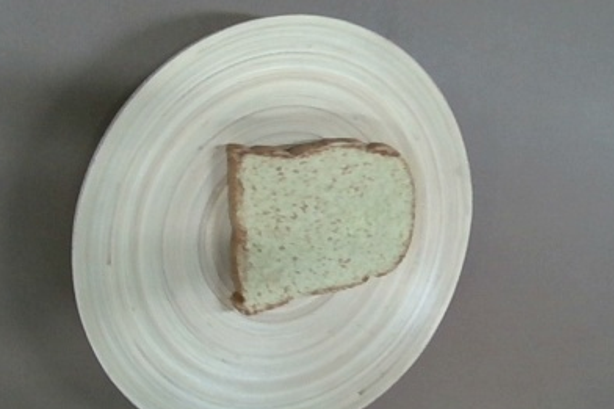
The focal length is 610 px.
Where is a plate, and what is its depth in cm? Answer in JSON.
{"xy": [220, 375], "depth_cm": 43.2}
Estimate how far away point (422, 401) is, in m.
0.596
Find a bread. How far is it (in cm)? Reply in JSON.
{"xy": [321, 210], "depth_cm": 43.1}
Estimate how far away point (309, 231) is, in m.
0.431
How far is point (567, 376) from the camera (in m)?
0.721
